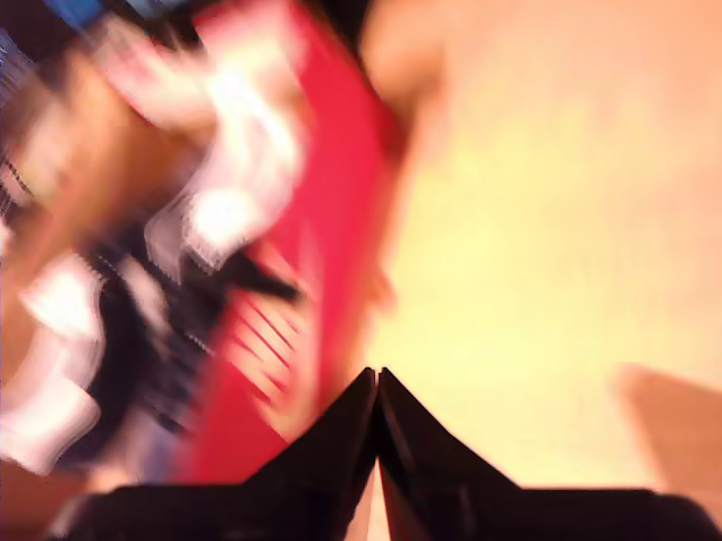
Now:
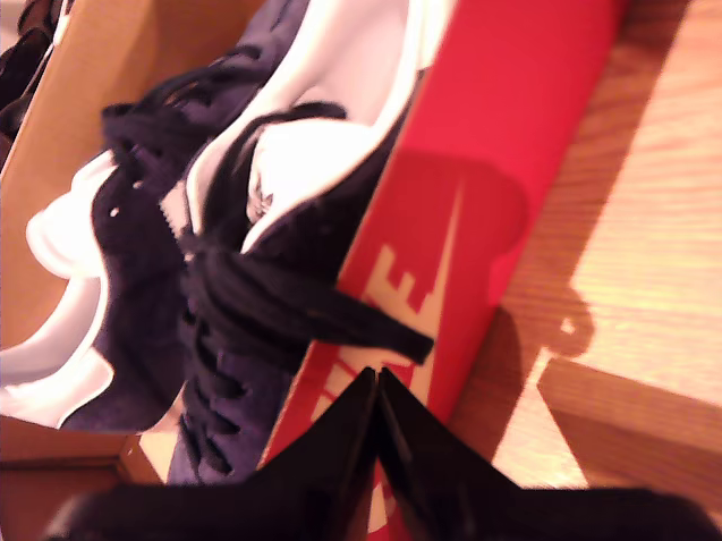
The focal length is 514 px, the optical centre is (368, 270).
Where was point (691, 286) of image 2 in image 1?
[434, 270]
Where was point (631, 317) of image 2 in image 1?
[413, 293]
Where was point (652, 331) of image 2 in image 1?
[422, 296]
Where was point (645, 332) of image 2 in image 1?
[419, 297]
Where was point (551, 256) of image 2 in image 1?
[373, 278]
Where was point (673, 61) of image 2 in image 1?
[412, 177]
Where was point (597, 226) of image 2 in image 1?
[392, 257]
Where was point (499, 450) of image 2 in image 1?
hidden
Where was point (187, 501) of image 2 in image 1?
on the gripper
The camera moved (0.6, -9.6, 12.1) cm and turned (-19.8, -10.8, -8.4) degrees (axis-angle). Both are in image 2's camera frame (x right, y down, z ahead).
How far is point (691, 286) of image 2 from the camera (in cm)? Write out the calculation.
In image 1: (434, 270)
Lens distortion: small
Corrected for the turn = (434, 270) rotated by (19.8, 10.8, 8.4) degrees = (557, 100)
Disparity in y = 100 - 286 = -186 px
Pixels from centre = 100 - 270 = -170 px
Depth = (focal length · move down - pixels from centre · move ahead) / disparity = (514 · (-9.6) - (-170) · 12.1) / (-186) = (-4934.4 - (-2057)) / (-186) = -2877.4 / (-186) = 15.5 cm
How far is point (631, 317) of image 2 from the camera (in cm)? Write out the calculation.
In image 1: (413, 293)
Lens distortion: small
Corrected for the turn = (413, 293) rotated by (19.8, 10.8, 8.4) degrees = (528, 123)
Disparity in y = 123 - 317 = -194 px
Pixels from centre = 123 - 270 = -147 px
Depth = (focal length · move down - pixels from centre · move ahead) / disparity = (514 · (-9.6) - (-147) · 12.1) / (-194) = (-4934.4 - (-1778.7)) / (-194) = -3155.7 / (-194) = 16.3 cm
